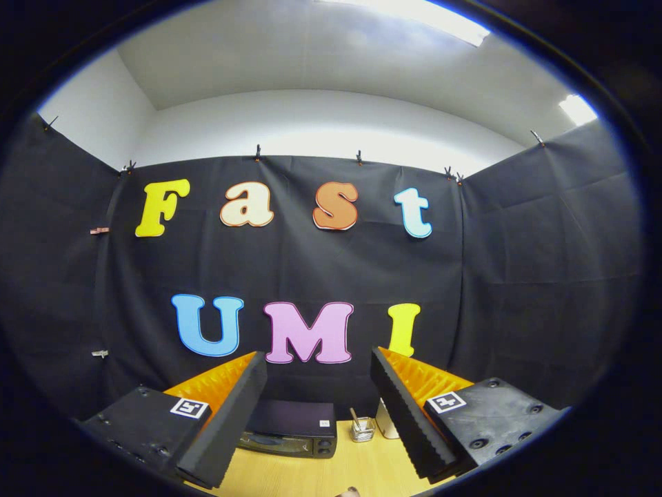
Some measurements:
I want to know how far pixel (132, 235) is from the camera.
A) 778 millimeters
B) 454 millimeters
A
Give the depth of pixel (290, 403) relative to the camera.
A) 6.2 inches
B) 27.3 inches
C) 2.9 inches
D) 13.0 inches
B
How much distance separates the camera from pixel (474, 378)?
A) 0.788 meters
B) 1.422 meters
A
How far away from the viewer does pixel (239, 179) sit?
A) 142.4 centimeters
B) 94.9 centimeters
B
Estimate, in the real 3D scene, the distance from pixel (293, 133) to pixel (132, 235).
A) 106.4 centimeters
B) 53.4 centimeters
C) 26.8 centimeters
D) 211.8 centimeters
A
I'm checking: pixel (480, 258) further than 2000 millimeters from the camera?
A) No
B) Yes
A
